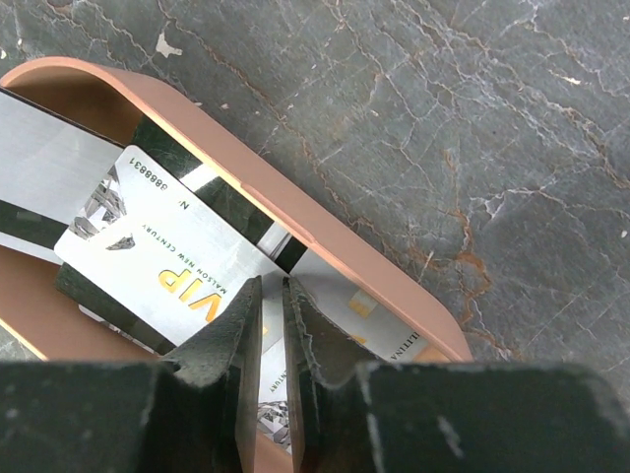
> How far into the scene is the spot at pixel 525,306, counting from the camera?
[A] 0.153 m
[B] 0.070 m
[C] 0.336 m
A
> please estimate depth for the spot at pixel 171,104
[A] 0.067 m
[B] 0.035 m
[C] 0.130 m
C
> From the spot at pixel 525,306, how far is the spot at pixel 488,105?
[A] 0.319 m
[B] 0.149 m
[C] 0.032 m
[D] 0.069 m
D
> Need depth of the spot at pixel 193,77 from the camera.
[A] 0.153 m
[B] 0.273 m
A
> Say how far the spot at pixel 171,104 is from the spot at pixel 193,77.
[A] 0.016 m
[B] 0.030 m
B
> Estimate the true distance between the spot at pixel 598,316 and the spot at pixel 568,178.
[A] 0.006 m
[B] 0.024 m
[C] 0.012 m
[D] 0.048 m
D
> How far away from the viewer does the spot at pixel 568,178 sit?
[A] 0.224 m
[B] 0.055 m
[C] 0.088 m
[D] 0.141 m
D
